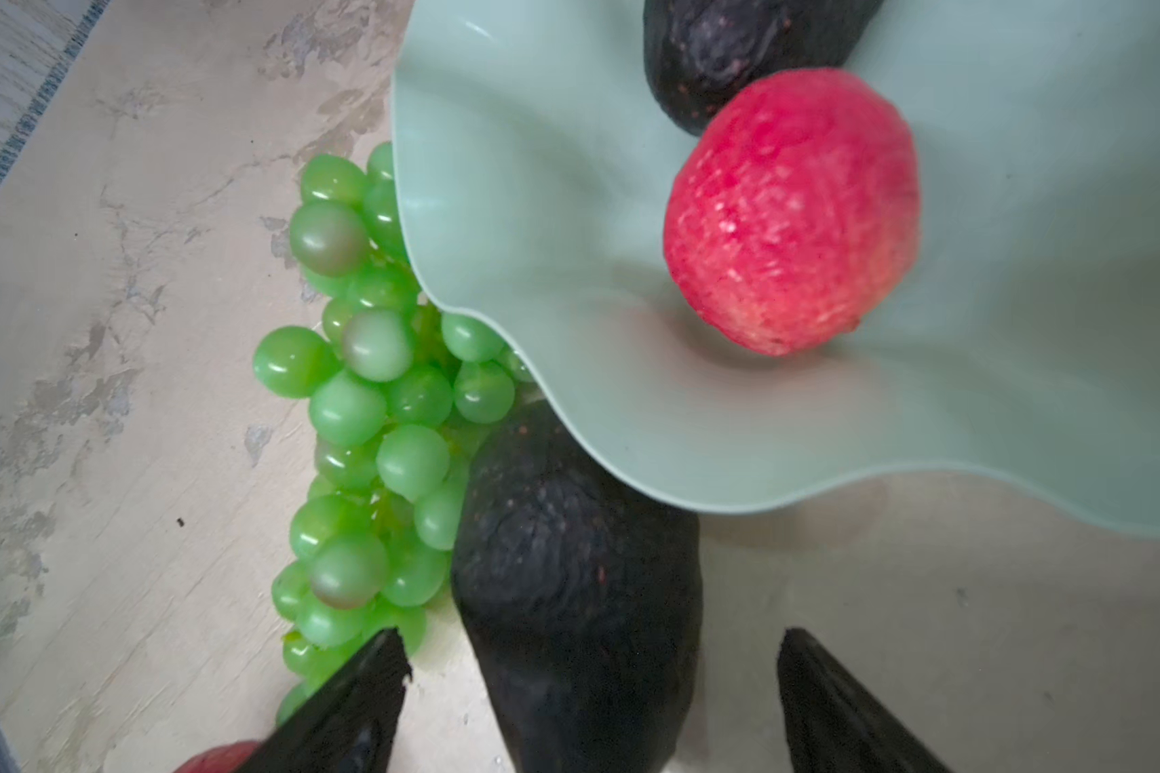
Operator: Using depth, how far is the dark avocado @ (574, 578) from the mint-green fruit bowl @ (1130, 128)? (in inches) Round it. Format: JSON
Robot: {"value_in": 7}
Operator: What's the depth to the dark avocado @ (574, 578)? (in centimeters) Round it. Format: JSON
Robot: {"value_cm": 9}
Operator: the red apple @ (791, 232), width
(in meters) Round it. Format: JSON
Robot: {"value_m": 0.05}
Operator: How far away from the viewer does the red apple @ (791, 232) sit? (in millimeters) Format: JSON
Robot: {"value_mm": 93}
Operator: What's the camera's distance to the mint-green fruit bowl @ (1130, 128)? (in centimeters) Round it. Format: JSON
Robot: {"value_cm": 11}
